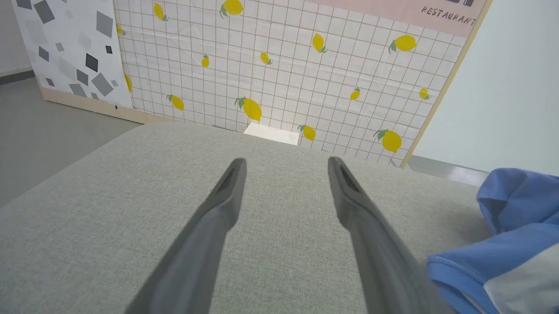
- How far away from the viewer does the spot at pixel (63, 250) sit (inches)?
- 7.2 in
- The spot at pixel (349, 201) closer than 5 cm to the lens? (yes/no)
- no
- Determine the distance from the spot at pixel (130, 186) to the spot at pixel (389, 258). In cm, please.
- 29.0 cm
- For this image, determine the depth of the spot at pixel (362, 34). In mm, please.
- 722 mm
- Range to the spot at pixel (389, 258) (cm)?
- 7.5 cm
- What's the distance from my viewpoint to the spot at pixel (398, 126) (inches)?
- 33.7 in
